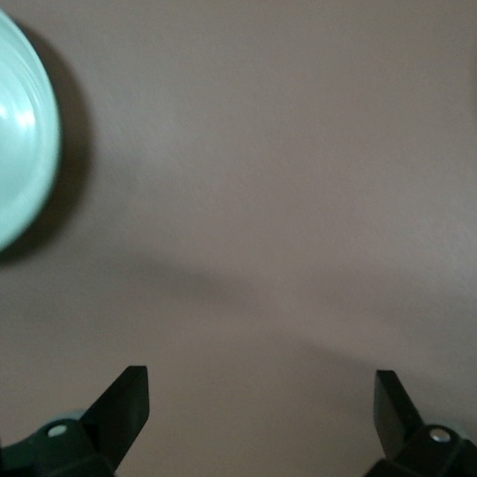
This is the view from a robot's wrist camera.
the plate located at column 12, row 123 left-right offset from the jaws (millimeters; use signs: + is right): -194
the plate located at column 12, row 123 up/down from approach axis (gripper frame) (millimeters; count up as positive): 140
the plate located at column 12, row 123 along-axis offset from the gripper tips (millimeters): 133
